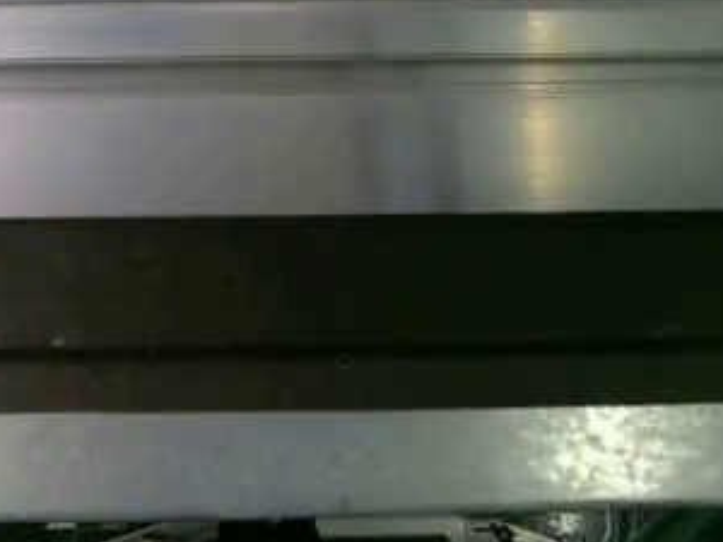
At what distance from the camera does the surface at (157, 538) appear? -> 20.5 cm
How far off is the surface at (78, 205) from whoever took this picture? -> 22.9 cm
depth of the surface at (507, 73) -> 24.6 cm
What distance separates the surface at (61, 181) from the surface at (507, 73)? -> 11.5 cm
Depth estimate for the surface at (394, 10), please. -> 23.9 cm
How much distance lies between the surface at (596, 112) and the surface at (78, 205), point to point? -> 13.2 cm
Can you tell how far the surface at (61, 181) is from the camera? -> 22.8 cm
